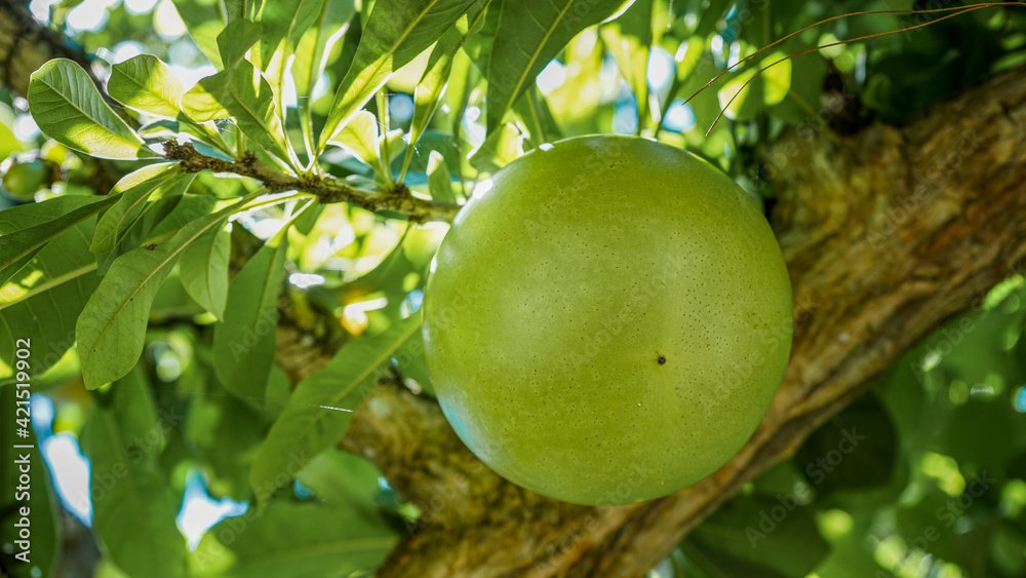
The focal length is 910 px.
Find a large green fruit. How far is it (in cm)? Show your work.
Position in the image: (608, 320)
Endpoints: (476, 453), (741, 191)
Apparent size = sqrt((741 - 476)^2 + (453 - 191)^2) = 373 px
True size ≈ 16.7 cm
Distance from the camera = focal length * true size / apparent size = 910 * 16.7 / 373 = 40.7 cm
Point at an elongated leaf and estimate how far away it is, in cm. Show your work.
Position in the image: (324, 407)
Endpoints: (252, 485), (415, 314)
Apparent size = sqrt((415 - 252)^2 + (485 - 314)^2) = 236 px
True size ≈ 13.3 cm
Distance from the camera = focal length * true size / apparent size = 910 * 13.3 / 236 = 51.3 cm
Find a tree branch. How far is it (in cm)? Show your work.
Position in the image: (314, 184)
Endpoints: (164, 151), (454, 215)
Apparent size = sqrt((454 - 164)^2 + (215 - 151)^2) = 297 px
True size ≈ 15.2 cm
Distance from the camera = focal length * true size / apparent size = 910 * 15.2 / 297 = 46.6 cm
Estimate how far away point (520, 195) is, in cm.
41.6
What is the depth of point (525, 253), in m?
0.401
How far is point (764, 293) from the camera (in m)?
0.415
